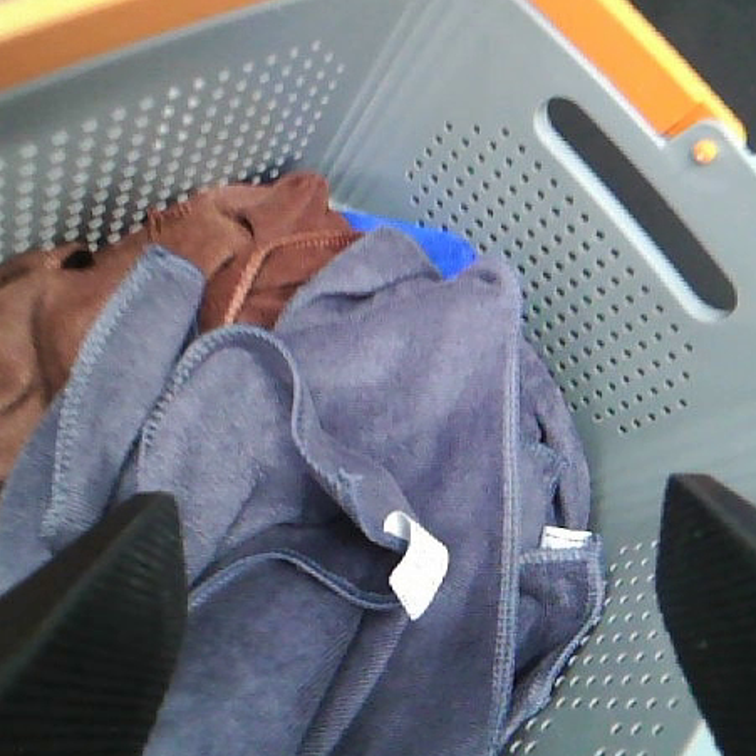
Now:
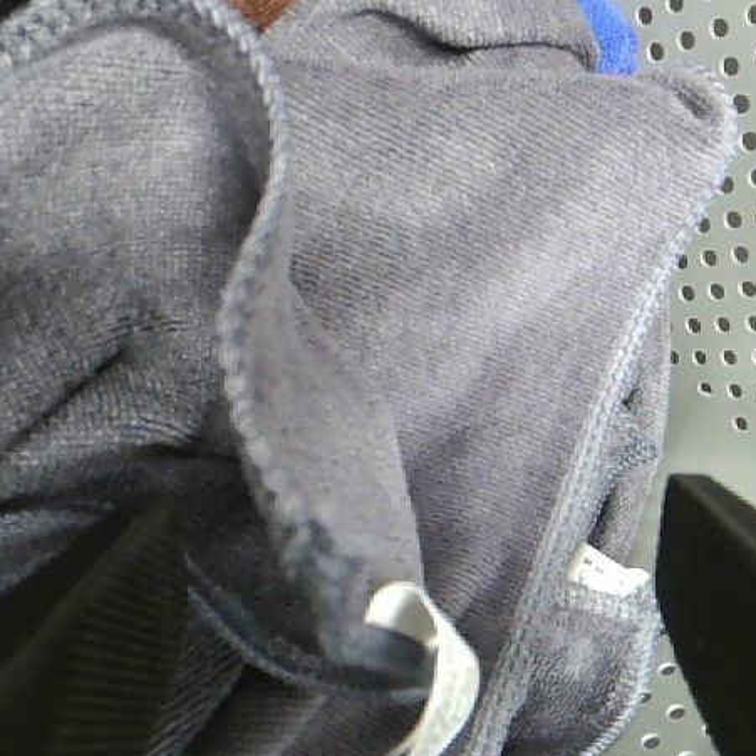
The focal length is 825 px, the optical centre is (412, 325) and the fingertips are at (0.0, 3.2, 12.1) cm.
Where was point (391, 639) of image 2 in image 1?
[399, 541]
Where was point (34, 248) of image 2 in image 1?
[212, 449]
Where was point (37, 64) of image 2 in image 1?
[193, 375]
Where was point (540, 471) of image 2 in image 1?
[491, 486]
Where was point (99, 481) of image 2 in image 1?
[264, 541]
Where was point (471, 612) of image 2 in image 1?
[480, 575]
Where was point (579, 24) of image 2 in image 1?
[420, 263]
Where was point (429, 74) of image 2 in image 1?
[355, 313]
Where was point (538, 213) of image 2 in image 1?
[432, 356]
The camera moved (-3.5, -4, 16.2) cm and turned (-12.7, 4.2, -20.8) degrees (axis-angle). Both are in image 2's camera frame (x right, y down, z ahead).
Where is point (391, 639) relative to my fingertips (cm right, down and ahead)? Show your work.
Match in image 1: (399, 541)
Lens distortion: small
Without the rotation = (399, 541) rotated by (12.7, -4.2, 20.8) degrees = (299, 329)
Disparity in y = 329 - 639 = -310 px
Pixels from centre = 329 - 325 = 4 px
Depth = (focal length · move down - pixels from centre · move ahead) / disparity = (825 · (-4) - 4 · 16.2) / (-310) = (-3300 - 64.8) / (-310) = -3364.8 / (-310) = 10.9 cm
Right of the camera = (x - centre x) · depth / focal length = (391 - 412) · 10.9 / 825 = -0.3 cm
Down from the camera = (y - centre y) · depth / focal length = (639 - 325) · 10.9 / 825 = 4.1 cm
From the fingertips = (right, down, depth) - fingertips = (-0.3, 4.1, 10.9) - (0.0, 3.2, 12.1) = (-0.3, 0.9, -1.2) cm
Would closing now pinch that exact spot? yes
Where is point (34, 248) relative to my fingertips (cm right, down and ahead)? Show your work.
Match in image 1: (212, 449)
Lens distortion: small
Without the rotation = (212, 449) rotated by (12.7, -4.2, 20.8) degrees = (149, 178)
Disparity in x = 149 - 34 = 115 px
Pixels from centre = 149 - 412 = -263 px
Depth = (focal length · move right - pixels from centre · move ahead) / disparity = (825 · (-3.5) - (-263) · 16.2) / 115 = (-2887.5 - (-4260.6)) / 115 = 1373.1 / 115 = 11.9 cm
Right of the camera = (x - centre x) · depth / focal length = (34 - 412) · 11.9 / 825 = -5.5 cm
Down from the camera = (y - centre y) · depth / focal length = (248 - 325) · 11.9 / 825 = -1.1 cm
From the fingertips = (right, down, depth) - fingertips = (-5.5, -1.1, 11.9) - (0.0, 3.2, 12.1) = (-5.5, -4.3, -0.2) cm
Would closing now pinch that exact spot? no
